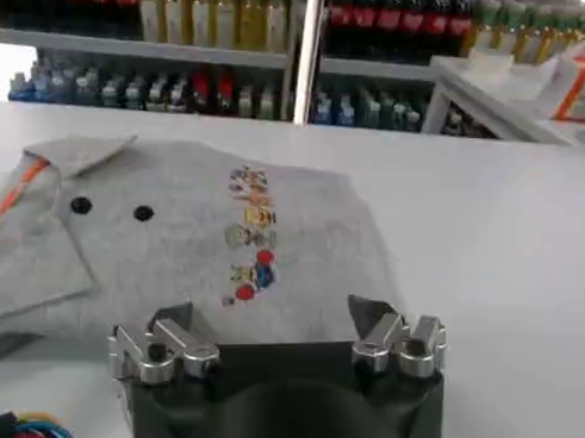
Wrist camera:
shirt position in the image: (178, 243)
distance camera to the surface at (237, 325): 0.221 meters
camera range to the surface at (246, 72): 1.377 meters
